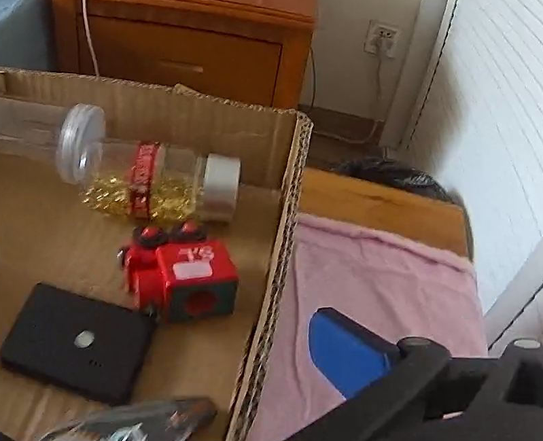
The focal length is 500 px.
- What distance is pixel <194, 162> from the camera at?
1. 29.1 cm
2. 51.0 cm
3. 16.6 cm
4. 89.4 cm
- 1
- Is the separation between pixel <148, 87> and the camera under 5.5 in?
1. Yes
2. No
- 2
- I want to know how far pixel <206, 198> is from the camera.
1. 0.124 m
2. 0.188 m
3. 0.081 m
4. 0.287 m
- 4
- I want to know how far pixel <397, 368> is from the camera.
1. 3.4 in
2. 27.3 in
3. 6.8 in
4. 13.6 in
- 1
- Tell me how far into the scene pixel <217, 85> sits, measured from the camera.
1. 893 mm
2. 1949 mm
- 1
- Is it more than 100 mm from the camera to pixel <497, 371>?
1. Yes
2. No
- 2
